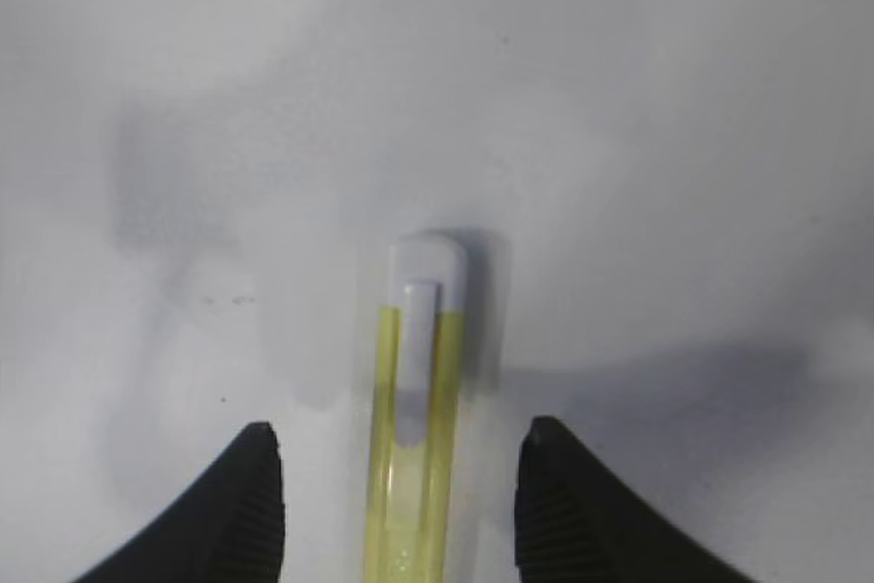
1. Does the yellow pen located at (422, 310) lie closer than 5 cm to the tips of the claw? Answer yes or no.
yes
